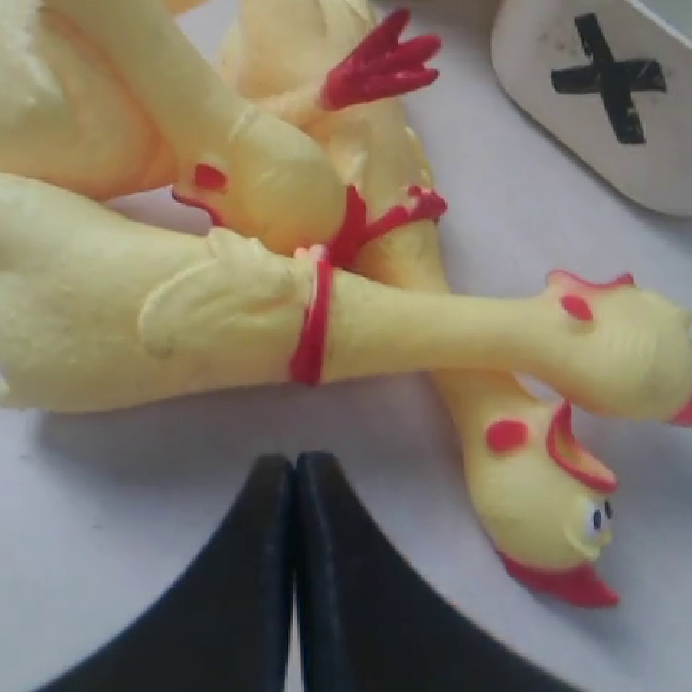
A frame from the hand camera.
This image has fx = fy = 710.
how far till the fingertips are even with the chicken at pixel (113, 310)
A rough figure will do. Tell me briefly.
About 12 cm.
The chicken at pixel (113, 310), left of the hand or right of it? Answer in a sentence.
I'd say left.
